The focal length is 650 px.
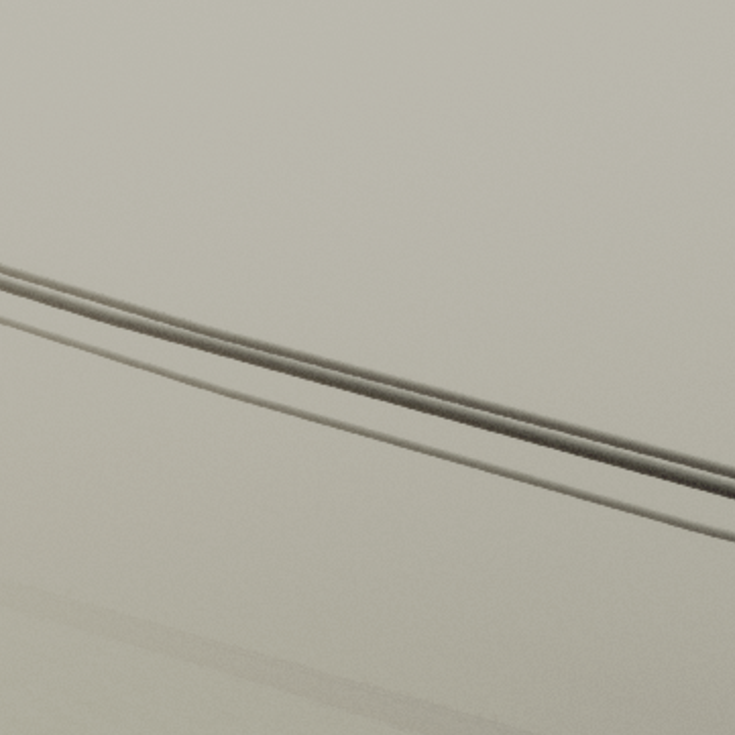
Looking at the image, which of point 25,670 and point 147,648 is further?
point 147,648

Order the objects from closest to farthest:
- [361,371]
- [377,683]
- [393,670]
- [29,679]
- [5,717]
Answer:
[361,371] < [5,717] < [29,679] < [377,683] < [393,670]

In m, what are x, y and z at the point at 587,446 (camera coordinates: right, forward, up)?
(0.97, 3.22, -0.35)

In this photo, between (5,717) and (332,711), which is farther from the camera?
(332,711)

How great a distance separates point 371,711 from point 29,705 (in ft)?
70.0

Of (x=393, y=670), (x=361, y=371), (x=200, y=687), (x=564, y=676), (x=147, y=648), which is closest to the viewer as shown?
(x=361, y=371)

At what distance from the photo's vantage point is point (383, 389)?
3290 mm

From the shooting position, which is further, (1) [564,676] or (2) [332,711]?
(1) [564,676]

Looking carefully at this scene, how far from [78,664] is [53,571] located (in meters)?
30.8
